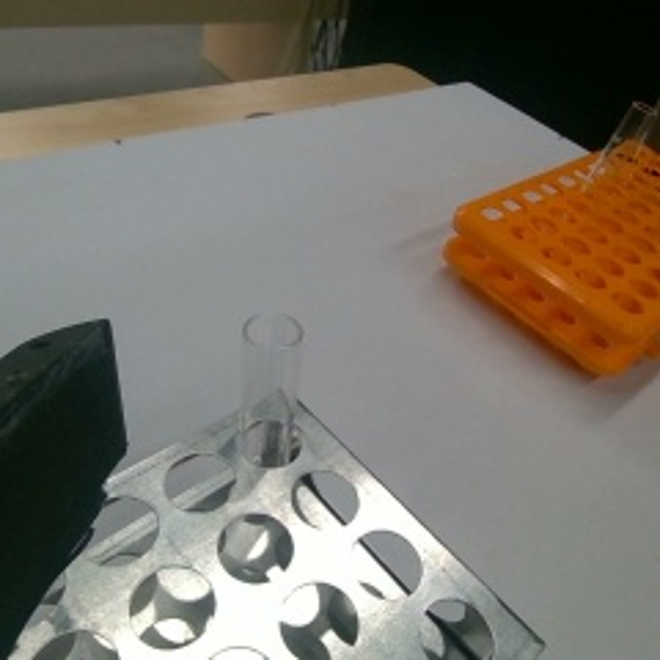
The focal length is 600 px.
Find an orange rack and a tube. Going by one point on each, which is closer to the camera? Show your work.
Orange rack: pixel (598, 254), depth: about 33.9 cm
Tube: pixel (273, 334), depth: about 14.9 cm
Compare the depths: 14.9 < 33.9
Closer to the camera: tube
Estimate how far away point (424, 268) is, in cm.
37.9
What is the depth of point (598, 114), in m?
1.137
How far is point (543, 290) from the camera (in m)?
0.319
